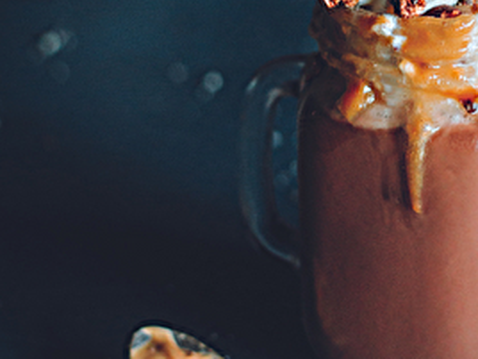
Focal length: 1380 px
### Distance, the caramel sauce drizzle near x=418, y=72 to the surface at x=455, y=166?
~0.030 m

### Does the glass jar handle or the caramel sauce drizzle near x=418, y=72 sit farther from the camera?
the glass jar handle

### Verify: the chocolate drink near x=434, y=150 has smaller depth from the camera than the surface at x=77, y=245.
yep

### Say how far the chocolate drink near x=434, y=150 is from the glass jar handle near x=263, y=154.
~0.077 m

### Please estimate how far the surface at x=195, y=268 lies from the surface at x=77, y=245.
~0.045 m

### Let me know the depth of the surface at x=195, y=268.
~0.475 m

